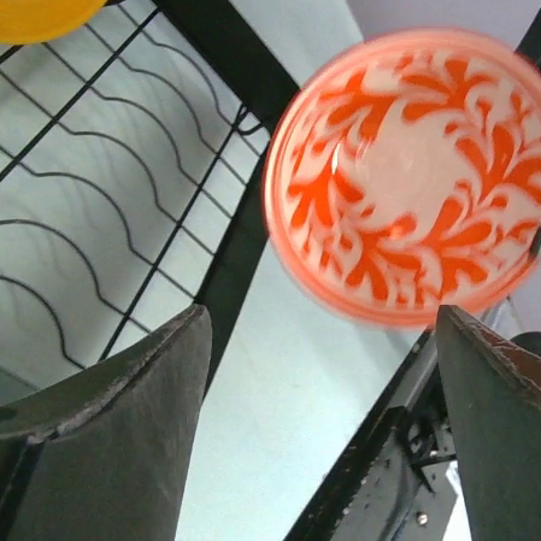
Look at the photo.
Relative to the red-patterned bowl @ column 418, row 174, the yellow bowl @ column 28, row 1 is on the left in the image.
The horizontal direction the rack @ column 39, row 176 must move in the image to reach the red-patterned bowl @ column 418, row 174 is right.
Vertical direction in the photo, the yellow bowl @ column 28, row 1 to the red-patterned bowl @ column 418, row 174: down.
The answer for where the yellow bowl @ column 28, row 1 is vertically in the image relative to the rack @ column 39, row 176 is up.
